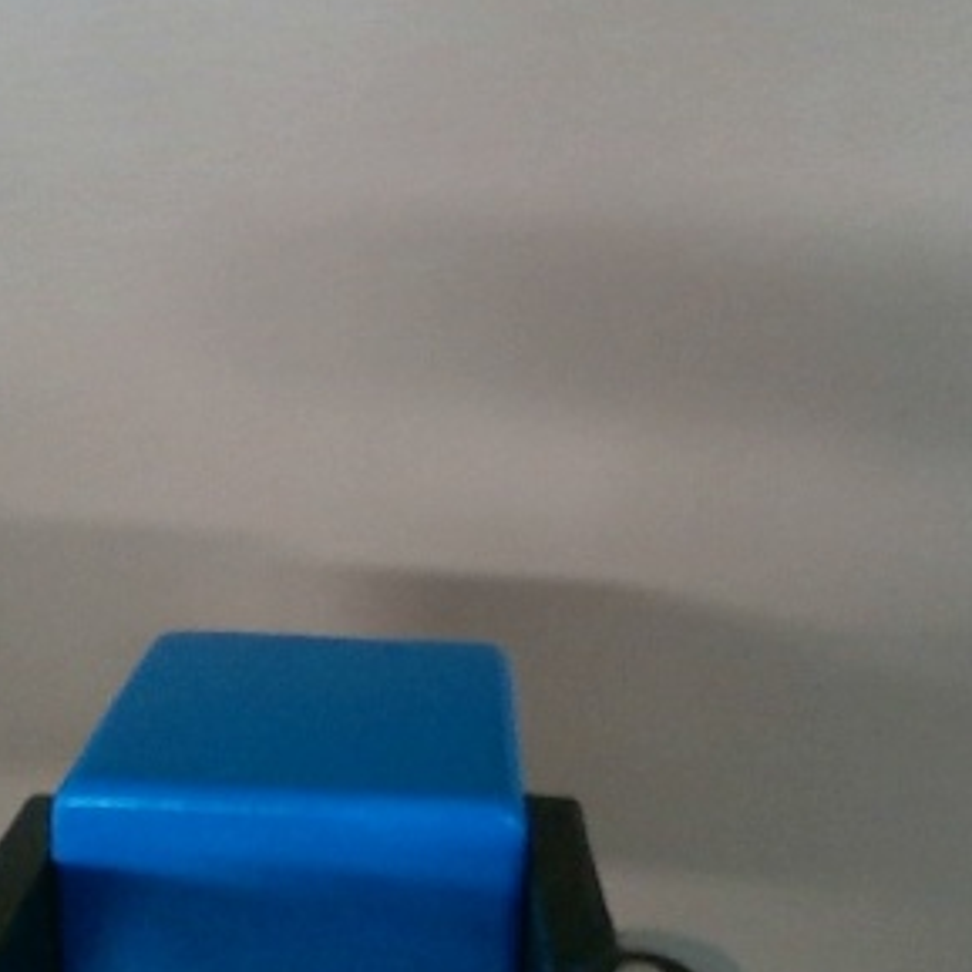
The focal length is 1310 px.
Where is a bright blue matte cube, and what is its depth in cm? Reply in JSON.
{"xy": [290, 933], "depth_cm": 13.4}
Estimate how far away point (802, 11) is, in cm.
20.6
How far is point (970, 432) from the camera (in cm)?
21.9
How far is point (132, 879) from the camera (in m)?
0.133
